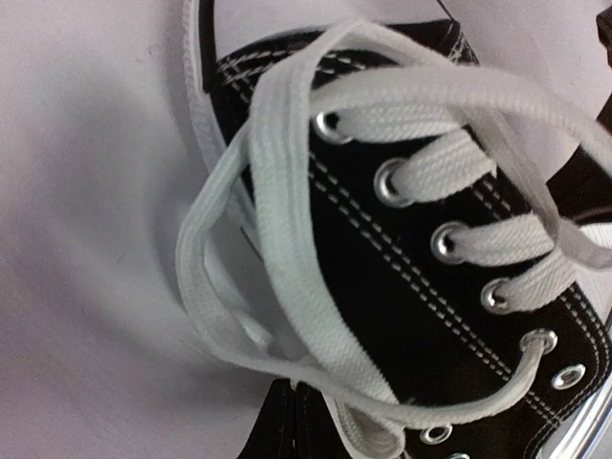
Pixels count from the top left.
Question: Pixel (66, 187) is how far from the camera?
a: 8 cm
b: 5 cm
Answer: a

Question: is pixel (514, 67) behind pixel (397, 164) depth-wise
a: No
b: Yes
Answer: b

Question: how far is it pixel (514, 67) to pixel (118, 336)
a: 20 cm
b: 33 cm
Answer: a

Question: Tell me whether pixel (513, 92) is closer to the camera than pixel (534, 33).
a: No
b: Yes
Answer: b

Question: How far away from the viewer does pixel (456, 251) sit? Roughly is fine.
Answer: 6 cm.

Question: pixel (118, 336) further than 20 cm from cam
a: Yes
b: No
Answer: b

